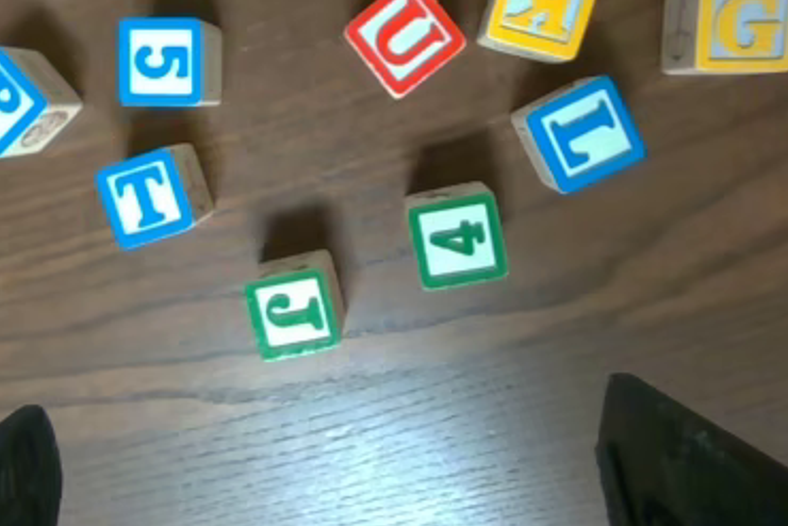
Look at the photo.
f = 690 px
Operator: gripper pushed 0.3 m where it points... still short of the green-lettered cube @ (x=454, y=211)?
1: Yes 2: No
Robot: 2
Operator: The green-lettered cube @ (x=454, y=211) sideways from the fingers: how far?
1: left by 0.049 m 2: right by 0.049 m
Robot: 2
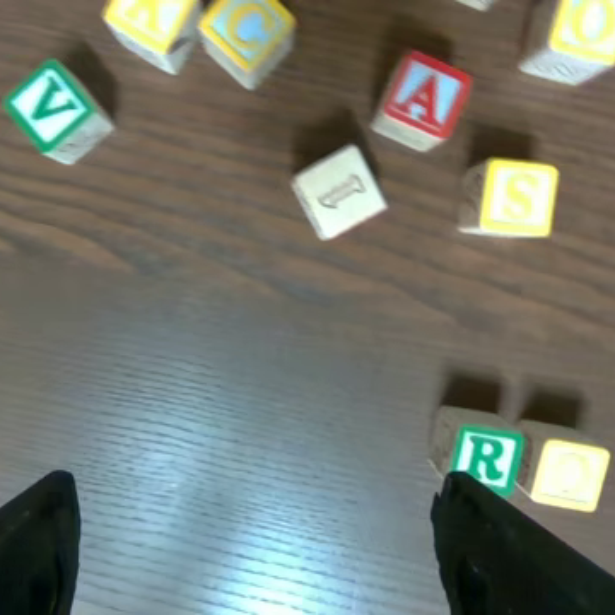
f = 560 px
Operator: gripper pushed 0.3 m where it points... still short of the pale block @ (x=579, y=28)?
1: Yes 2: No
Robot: 2
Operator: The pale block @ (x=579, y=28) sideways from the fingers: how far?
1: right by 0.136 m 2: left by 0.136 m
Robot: 1
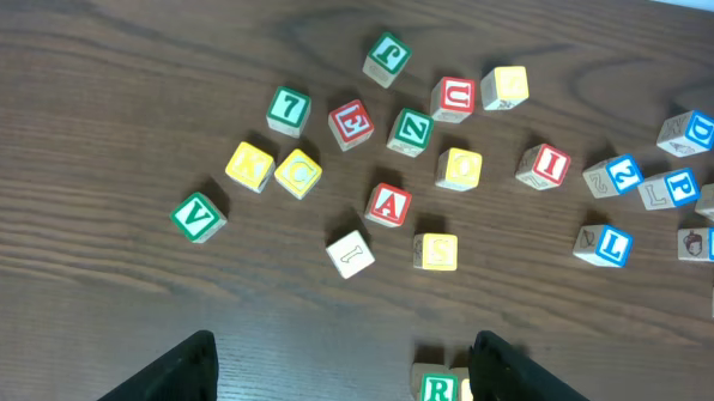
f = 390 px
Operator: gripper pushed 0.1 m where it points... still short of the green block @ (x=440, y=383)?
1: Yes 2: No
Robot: 1
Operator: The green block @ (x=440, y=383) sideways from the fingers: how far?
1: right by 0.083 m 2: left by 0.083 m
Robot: 1
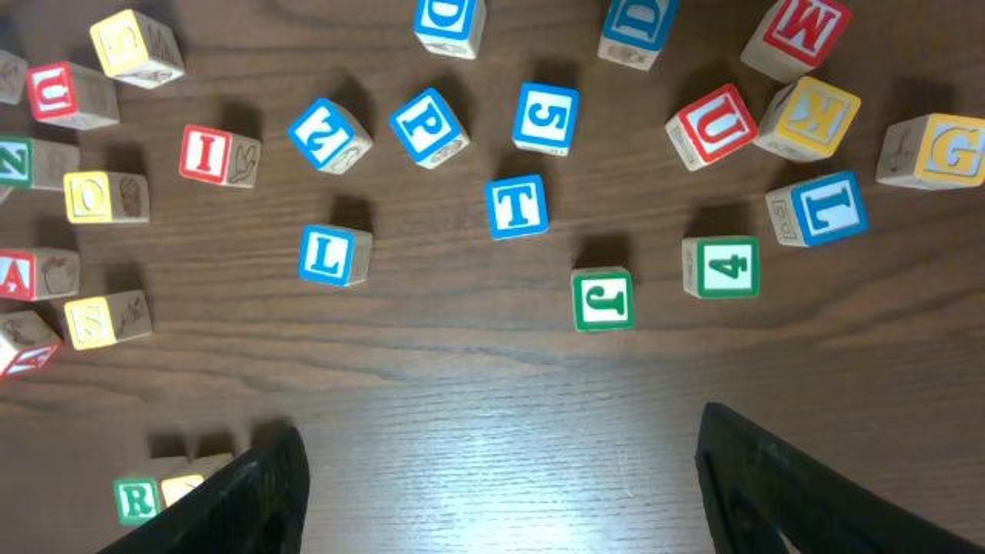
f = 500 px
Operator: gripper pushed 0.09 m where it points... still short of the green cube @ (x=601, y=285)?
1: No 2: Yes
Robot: 2
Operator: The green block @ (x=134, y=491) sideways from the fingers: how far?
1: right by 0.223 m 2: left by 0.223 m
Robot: 2
